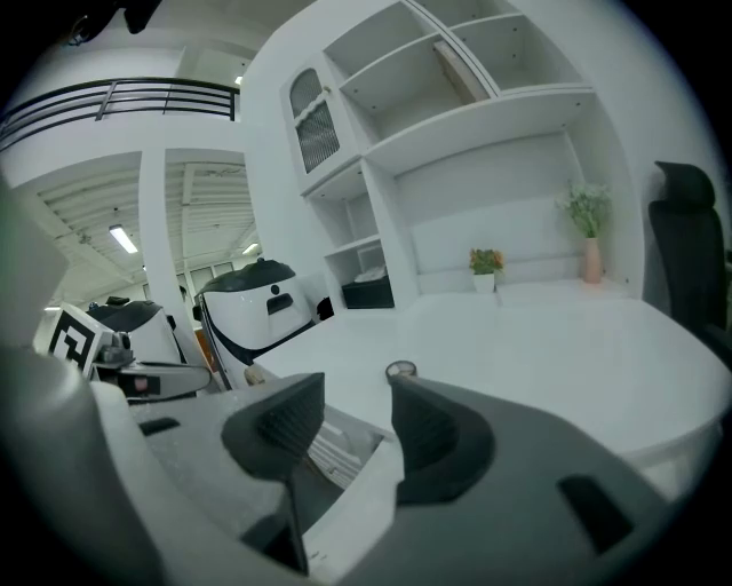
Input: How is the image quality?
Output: The view is strongly curved by a wide lens, with dark corners and slightly soft detail.
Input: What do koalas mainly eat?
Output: Koalas mainly eat eucalyptus leaves.
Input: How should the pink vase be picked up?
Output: Grip gently and keep it upright.
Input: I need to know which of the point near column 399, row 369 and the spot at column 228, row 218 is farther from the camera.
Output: spot at column 228, row 218
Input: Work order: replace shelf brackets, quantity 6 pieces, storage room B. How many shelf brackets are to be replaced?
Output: The work order calls for 6 pieces.
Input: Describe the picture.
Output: A gripper with dark ridged fingers faces a white desk with shelves, two small plants and a black chair beside it, with white and black machines to the left.
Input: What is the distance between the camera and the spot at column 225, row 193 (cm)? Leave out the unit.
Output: 206.4
